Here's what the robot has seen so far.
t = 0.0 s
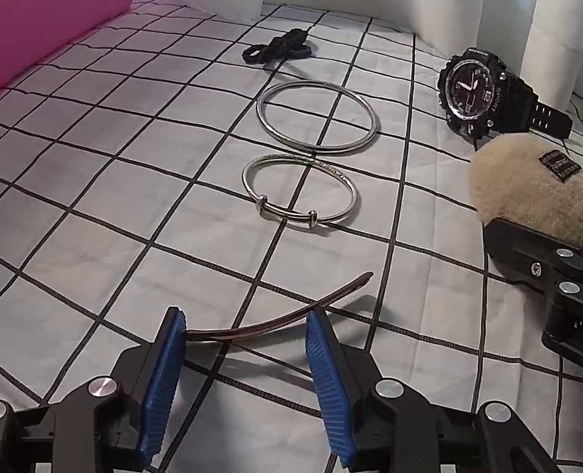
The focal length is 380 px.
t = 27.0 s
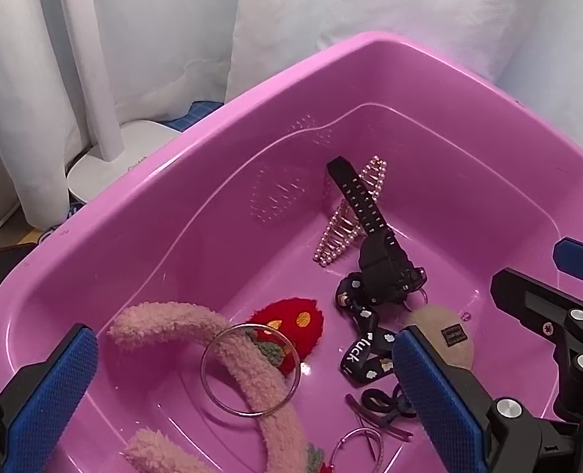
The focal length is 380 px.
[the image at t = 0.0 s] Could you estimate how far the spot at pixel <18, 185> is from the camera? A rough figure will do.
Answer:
Roughly 158 mm.
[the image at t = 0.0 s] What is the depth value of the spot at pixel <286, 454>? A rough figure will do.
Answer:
104 mm.
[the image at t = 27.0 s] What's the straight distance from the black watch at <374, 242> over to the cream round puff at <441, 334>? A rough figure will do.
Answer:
96 mm or so.
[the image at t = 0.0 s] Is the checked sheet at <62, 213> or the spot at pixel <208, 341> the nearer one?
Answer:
The spot at pixel <208, 341> is the nearer one.
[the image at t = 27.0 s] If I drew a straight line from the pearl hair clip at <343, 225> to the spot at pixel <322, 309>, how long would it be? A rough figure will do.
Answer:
~83 mm
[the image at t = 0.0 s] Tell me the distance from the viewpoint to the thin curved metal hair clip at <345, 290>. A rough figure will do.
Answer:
Maybe 140 mm.
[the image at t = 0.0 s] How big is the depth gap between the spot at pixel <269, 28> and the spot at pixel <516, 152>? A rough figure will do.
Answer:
Roughly 150 mm.
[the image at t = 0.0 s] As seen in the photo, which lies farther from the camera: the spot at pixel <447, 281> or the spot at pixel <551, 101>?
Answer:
It's the spot at pixel <551, 101>.
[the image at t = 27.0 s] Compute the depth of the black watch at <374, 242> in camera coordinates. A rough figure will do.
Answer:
It's roughly 308 mm from the lens.
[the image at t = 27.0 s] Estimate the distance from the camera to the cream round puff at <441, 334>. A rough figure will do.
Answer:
Approximately 285 mm.
